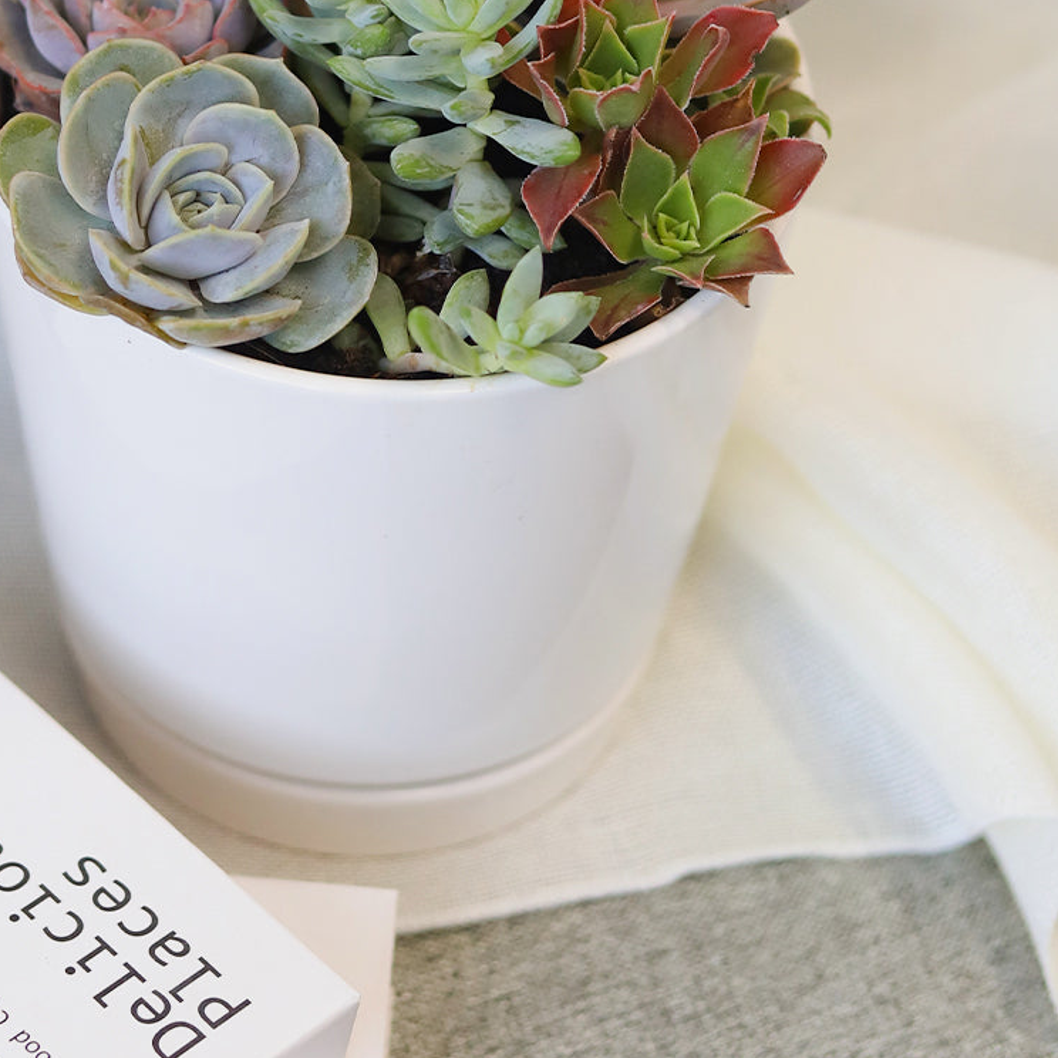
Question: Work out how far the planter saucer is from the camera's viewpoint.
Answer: 66.0 centimeters.

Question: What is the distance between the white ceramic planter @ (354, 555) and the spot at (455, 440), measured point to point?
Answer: 4.3 centimeters.

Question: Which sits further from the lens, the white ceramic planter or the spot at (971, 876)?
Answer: The spot at (971, 876).

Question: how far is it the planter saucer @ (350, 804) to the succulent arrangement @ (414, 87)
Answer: 20.5 centimeters.

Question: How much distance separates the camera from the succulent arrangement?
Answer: 54.1 centimeters.

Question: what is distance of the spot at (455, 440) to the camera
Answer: 54.1 centimeters.

